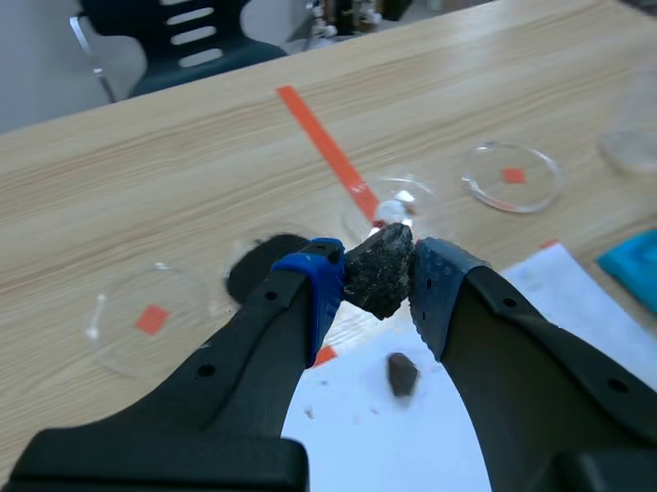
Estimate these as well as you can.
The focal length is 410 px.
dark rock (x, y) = (378, 270)
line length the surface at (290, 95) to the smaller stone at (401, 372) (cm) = 34
